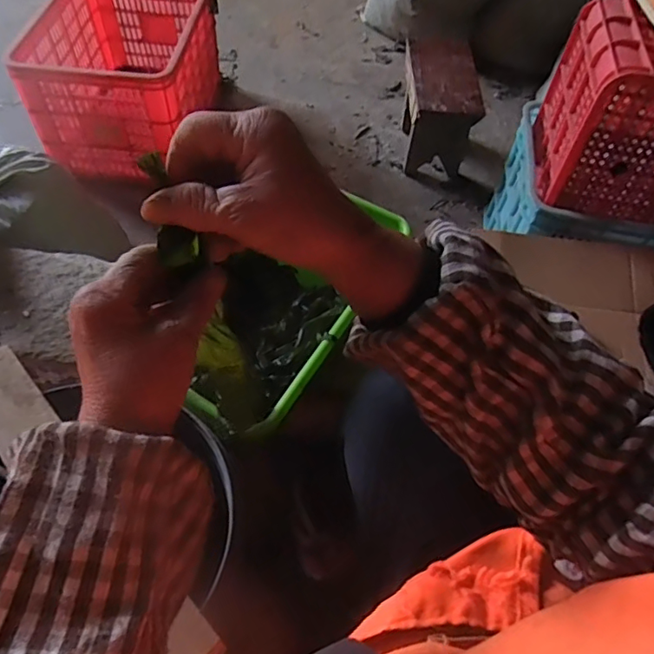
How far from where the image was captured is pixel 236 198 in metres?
0.258

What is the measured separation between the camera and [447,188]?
1.477 m

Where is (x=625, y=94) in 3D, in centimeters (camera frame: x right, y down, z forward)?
(64.0, -49.7, 115.5)

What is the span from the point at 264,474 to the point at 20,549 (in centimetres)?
62.2

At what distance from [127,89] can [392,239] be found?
1151 mm

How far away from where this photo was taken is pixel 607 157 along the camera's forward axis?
126.1 cm

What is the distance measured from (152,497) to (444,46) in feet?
4.918

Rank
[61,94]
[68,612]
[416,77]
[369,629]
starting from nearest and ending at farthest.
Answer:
[68,612] < [369,629] < [61,94] < [416,77]

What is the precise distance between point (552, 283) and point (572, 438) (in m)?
0.805

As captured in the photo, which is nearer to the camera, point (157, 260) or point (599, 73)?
point (157, 260)

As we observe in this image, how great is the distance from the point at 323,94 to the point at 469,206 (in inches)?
25.67

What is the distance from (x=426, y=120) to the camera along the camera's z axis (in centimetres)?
131.6

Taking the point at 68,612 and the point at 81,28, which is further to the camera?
the point at 81,28

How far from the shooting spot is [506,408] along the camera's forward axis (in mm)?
282

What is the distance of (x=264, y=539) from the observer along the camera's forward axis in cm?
81.4

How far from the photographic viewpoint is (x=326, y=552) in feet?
2.650

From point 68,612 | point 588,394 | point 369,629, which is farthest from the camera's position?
point 369,629

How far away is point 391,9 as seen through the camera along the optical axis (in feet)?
6.131

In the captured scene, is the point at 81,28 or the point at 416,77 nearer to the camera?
the point at 416,77

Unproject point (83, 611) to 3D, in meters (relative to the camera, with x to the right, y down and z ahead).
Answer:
(-0.099, 0.116, 0.220)

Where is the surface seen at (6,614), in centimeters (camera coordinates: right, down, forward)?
(-12.6, 11.3, 21.1)

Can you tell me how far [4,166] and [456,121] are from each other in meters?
0.993

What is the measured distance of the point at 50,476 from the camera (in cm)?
23.6
